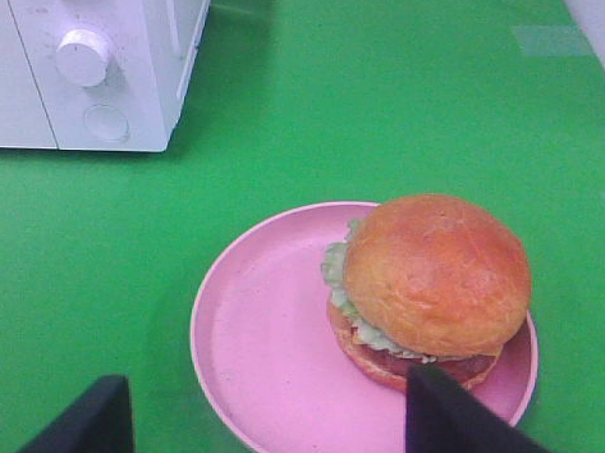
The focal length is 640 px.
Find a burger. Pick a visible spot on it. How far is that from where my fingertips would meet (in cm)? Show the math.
Where the fingertips would meet: pixel (262, 413), depth ≈ 12.0 cm
Burger: pixel (432, 283), depth ≈ 32.4 cm
Forward = object depth - fingertip depth = 32.4 - 12.0 = 20.4 cm
Right of the fingertips ≈ 8.6 cm
Down from the fingertips ≈ -1.3 cm
Straight-line distance = √(forward² + right² + down²) = √(20.4² + 8.6² + (-1.3)²) = 22.2 cm
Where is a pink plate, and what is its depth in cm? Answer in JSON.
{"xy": [261, 348], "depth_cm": 41.5}
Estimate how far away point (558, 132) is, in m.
0.568
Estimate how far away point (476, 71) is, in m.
0.629
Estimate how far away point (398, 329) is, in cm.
33.4
